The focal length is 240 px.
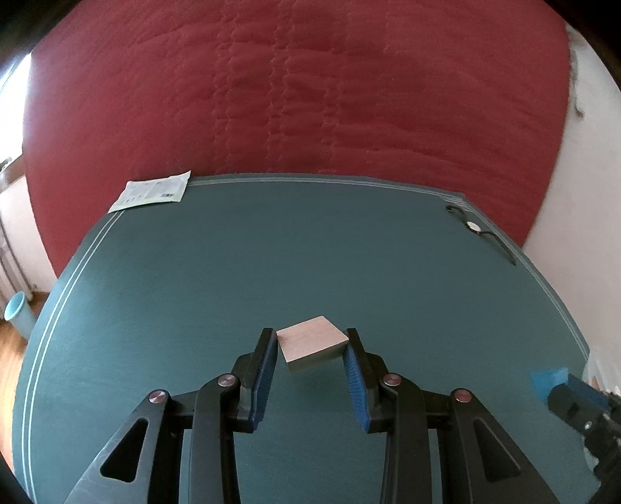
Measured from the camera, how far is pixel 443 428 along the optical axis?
0.195 ft

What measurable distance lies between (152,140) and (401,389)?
505 mm

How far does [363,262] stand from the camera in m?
0.259

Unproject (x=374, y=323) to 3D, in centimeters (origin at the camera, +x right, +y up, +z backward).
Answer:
(5.4, -4.3, -20.0)

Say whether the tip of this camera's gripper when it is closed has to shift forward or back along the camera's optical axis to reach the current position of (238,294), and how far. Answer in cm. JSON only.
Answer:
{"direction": "forward", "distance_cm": 7.6}

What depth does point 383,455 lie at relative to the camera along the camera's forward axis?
117mm

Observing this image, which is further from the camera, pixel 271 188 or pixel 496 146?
pixel 496 146

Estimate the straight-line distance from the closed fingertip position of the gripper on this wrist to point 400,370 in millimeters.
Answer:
88

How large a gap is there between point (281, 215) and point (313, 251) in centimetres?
8.3

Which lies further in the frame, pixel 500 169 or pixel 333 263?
pixel 500 169

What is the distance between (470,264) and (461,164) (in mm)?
332

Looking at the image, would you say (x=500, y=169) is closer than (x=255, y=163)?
No

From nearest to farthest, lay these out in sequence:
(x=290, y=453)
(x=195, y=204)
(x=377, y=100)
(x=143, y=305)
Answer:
(x=290, y=453)
(x=143, y=305)
(x=195, y=204)
(x=377, y=100)

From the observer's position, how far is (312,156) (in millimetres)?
416

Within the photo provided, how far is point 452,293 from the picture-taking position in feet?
0.781

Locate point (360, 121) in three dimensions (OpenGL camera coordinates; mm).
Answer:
(92, 287, -383)

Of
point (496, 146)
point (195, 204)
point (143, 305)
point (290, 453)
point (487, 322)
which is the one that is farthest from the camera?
point (496, 146)

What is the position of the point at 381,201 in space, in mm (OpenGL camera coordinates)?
(117, 121, -381)

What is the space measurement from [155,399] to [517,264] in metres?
0.490

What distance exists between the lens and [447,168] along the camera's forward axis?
461 millimetres

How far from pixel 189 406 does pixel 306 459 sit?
3.61 inches

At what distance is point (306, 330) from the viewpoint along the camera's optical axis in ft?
0.394

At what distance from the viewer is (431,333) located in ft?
0.641

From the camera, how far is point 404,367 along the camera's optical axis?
169 millimetres

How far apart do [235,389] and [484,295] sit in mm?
295

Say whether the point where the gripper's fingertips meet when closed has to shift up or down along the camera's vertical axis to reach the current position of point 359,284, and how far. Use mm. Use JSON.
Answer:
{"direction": "up", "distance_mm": 24}

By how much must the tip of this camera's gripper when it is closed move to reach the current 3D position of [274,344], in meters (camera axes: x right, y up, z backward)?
(-0.018, 0.000, 0.019)
